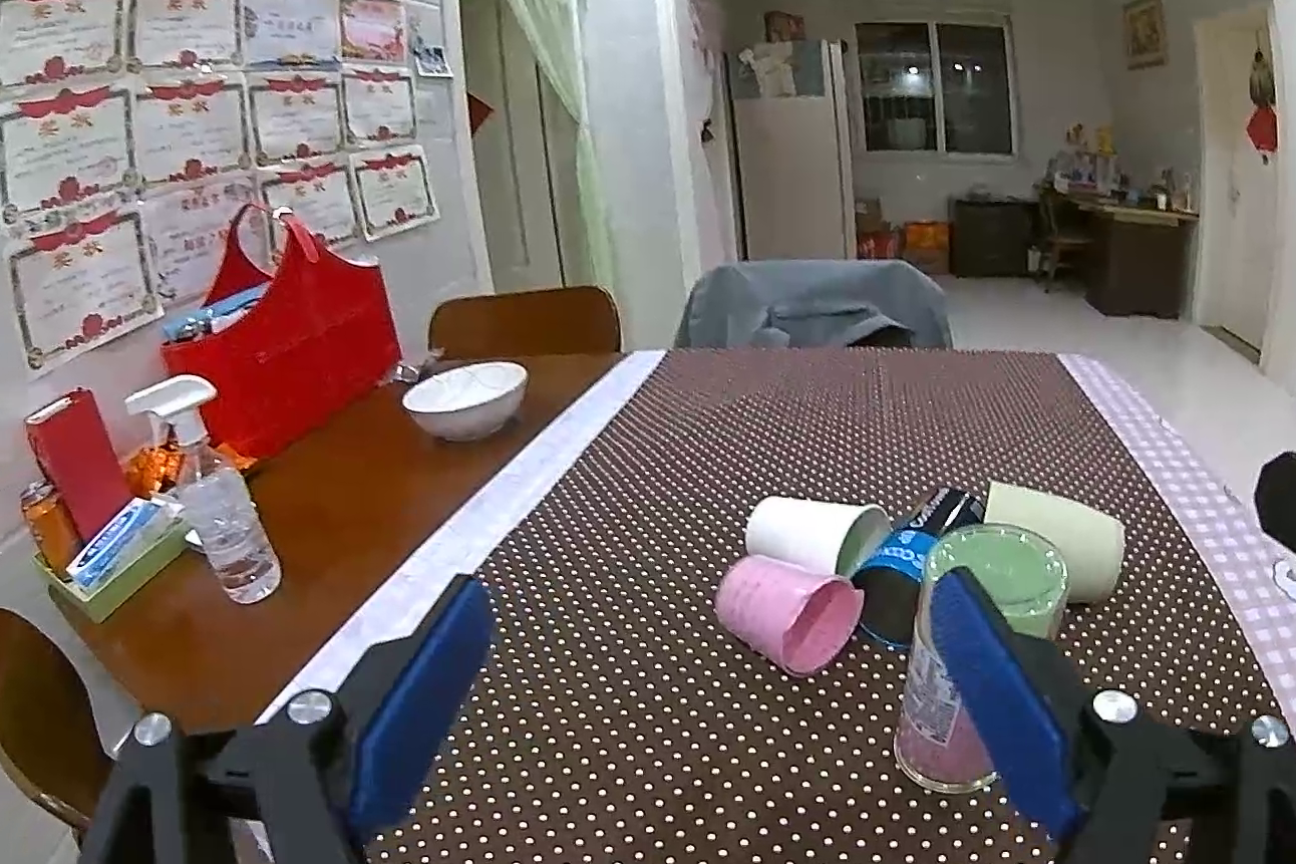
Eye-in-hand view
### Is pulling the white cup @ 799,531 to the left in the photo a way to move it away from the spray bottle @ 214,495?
no

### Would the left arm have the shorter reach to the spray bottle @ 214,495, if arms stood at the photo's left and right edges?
yes

